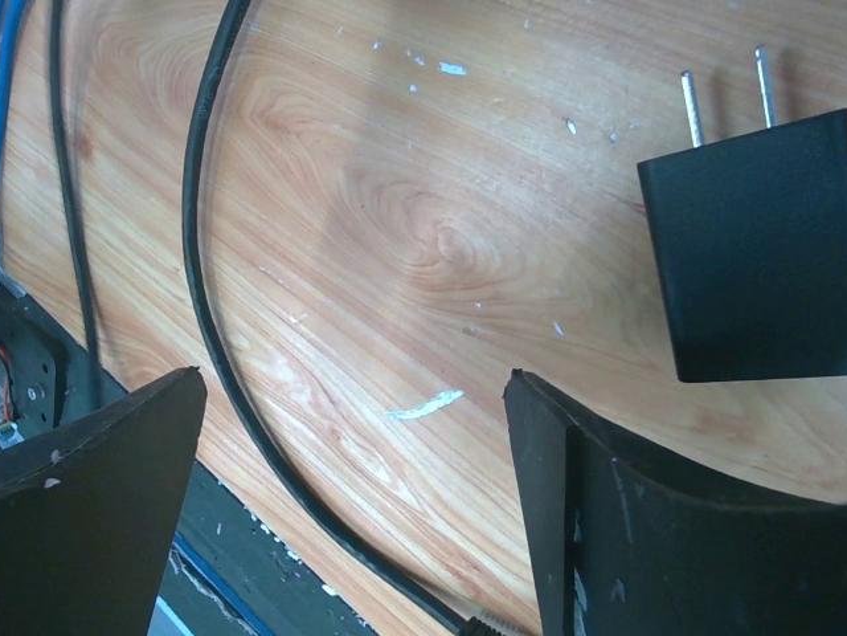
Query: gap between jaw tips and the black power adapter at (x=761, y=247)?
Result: 97 millimetres
